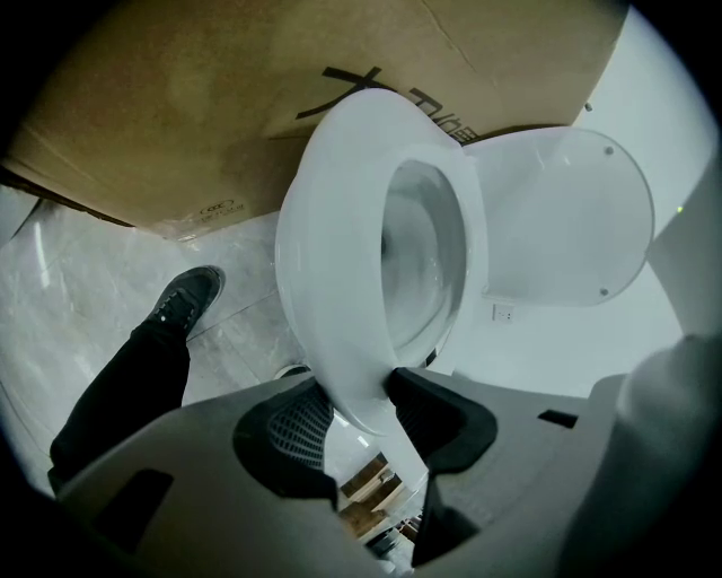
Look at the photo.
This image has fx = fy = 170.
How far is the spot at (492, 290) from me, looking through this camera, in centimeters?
36.4cm
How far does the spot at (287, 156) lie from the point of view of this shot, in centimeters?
18.3cm
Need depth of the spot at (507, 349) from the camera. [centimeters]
60.9cm
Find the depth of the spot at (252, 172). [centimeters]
18.5cm
